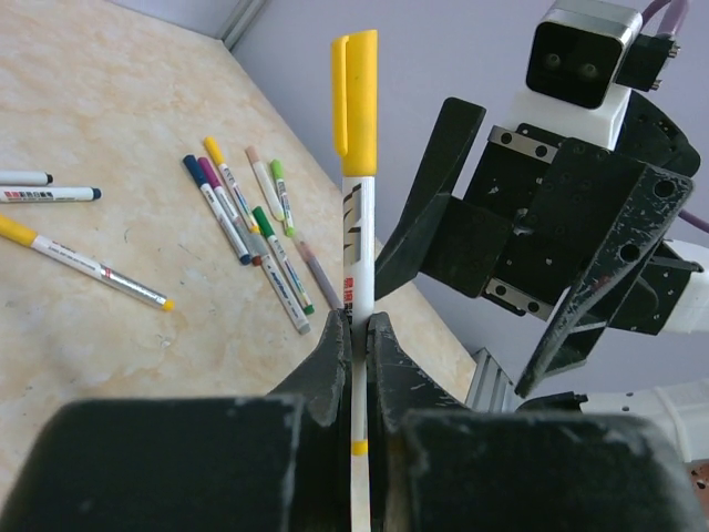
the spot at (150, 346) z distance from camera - 31.0 cm
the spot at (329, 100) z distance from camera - 75.1 cm
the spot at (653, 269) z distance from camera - 28.2 cm
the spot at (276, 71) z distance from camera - 77.6 cm
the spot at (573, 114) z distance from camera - 22.5 cm
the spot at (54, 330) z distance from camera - 26.9 cm
